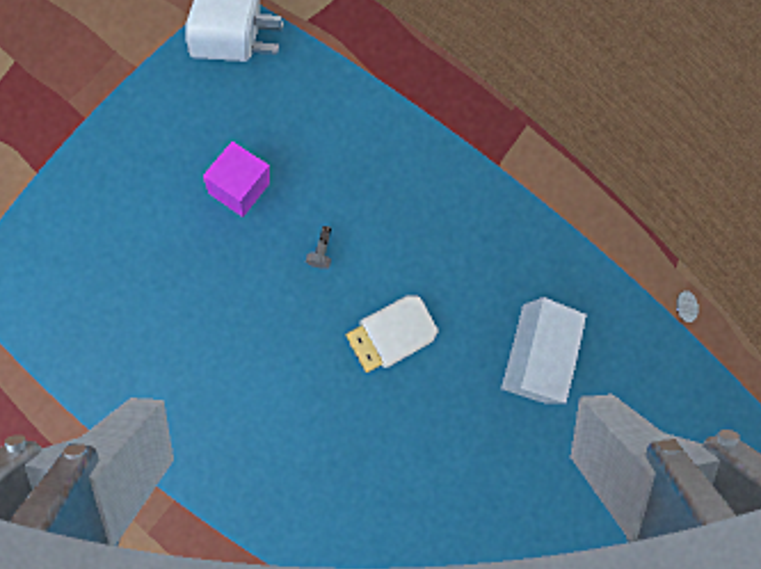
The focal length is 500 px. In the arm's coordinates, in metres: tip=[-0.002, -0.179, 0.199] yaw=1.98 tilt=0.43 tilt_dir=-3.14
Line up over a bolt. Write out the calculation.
Bolt: pixel (321, 247)
Going straight down, the gripper lands at: (316, 407)
Error right in the image ≈ 0.001 m
Error up in the image ≈ 0.092 m
Image right, in the arm's axes = (cos(yaw), sin(yaw)) = (cos(1.98), sin(1.98)) = (-0.398, 0.917)
Image up, in the arm's axes = (-sin(yaw), cos(yaw)) = (-0.917, -0.398)
Move = error right · image right + error up · image up = 0.001 · (-0.398, 0.917) + 0.092 · (-0.917, -0.398) = (-0.085, -0.036) m
Goal = tip + move = (-0.002, -0.179) + (-0.085, -0.036) = (-0.087, -0.215) m
Length of the move = √((-0.085)² + (-0.036)²) = 0.092 m
Already lined up (within 0.02 m)? 0.092 ≥ 0.02, so no
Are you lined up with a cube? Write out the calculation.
Cube: pixel (236, 179)
Going straight down, the gripper lands at: (316, 407)
Error right in the image ≈ -0.050 m
Error up in the image ≈ 0.126 m
Image right, in the arm's axes = (cos(yaw), sin(yaw)) = (cos(1.98), sin(1.98)) = (-0.398, 0.917)
Image up, in the arm's axes = (-sin(yaw), cos(yaw)) = (-0.917, -0.398)
Move = error right · image right + error up · image up = -0.050 · (-0.398, 0.917) + 0.126 · (-0.917, -0.398) = (-0.096, -0.096) m
Goal = tip + move = (-0.002, -0.179) + (-0.096, -0.096) = (-0.098, -0.275) m
Length of the move = √((-0.096)² + (-0.096)²) = 0.136 m
Lined up (within 0.02 m)? 0.136 ≥ 0.02, so no
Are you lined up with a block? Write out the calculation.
Block: pixel (545, 350)
Going straight down, the gripper lands at: (316, 407)
Error right in the image ≈ 0.133 m
Error up in the image ≈ 0.031 m
Image right, in the arm's axes = (cos(yaw), sin(yaw)) = (cos(1.98), sin(1.98)) = (-0.398, 0.917)
Image up, in the arm's axes = (-sin(yaw), cos(yaw)) = (-0.917, -0.398)
Move = error right · image right + error up · image up = 0.133 · (-0.398, 0.917) + 0.031 · (-0.917, -0.398) = (-0.081, 0.110) m
Goal = tip + move = (-0.002, -0.179) + (-0.081, 0.110) = (-0.083, -0.069) m
Length of the move = √((-0.081)² + 0.110²) = 0.137 m
Lined up (within 0.02 m)? 0.137 ≥ 0.02, so no
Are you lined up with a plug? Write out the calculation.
Plug: pixel (391, 334)
Going straight down, the gripper lands at: (316, 407)
Error right in the image ≈ 0.043 m
Error up in the image ≈ 0.042 m
Image right, in the arm's axes = (cos(yaw), sin(yaw)) = (cos(1.98), sin(1.98)) = (-0.398, 0.917)
Image up, in the arm's axes = (-sin(yaw), cos(yaw)) = (-0.917, -0.398)
Move = error right · image right + error up · image up = 0.043 · (-0.398, 0.917) + 0.042 · (-0.917, -0.398) = (-0.056, 0.023) m
Goal = tip + move = (-0.002, -0.179) + (-0.056, 0.023) = (-0.058, -0.156) m
Length of the move = √((-0.056)² + 0.023²) = 0.061 m
Lined up (within 0.02 m)? 0.061 ≥ 0.02, so no
